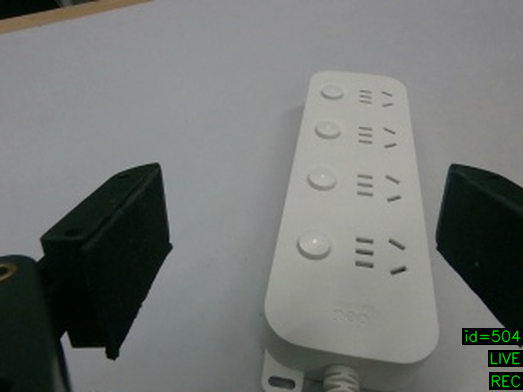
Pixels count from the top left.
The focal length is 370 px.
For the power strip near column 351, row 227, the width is 6.7 cm.
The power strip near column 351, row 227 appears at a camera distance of 16.9 cm.
